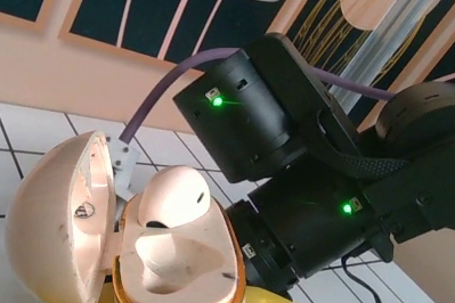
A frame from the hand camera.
If this image were projected onto a thin screen and watched from behind the screen, would the seated earbud at (175, 199) appear to the right or left of the lid?
left

Wiping the photo from its left edge toward its right edge, which gets reached sooner, the lid or the seated earbud at (175, 199)?
the lid

